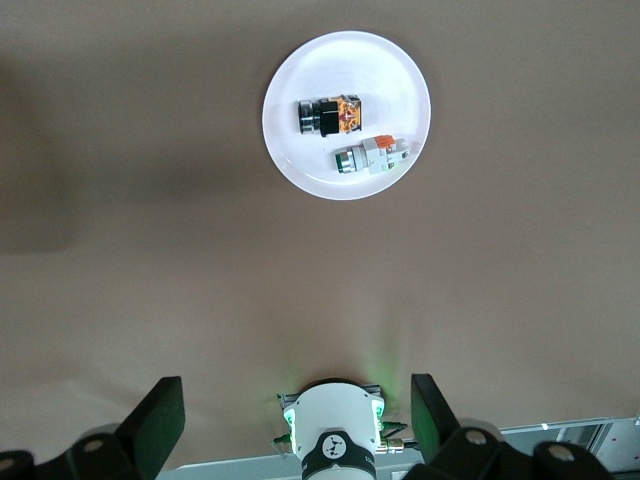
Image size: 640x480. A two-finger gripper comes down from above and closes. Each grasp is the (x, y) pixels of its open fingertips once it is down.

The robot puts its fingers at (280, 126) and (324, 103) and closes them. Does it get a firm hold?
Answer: No

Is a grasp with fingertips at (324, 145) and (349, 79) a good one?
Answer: Yes

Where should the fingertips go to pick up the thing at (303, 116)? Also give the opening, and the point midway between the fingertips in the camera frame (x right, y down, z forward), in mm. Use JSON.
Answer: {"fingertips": [[327, 87], [331, 140]], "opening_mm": 58, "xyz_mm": [8, -140, 428]}

